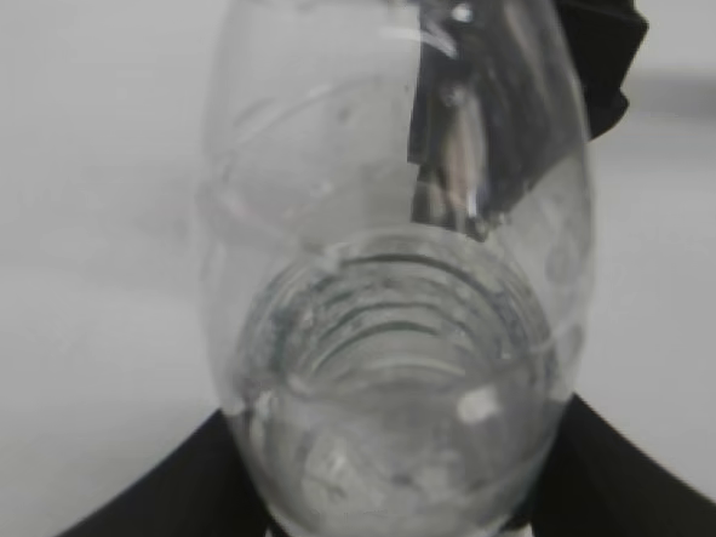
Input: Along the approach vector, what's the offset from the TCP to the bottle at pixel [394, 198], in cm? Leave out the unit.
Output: 16.0
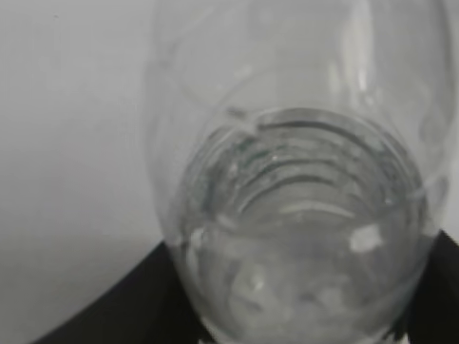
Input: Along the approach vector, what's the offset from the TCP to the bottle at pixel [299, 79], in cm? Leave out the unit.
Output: 15.9
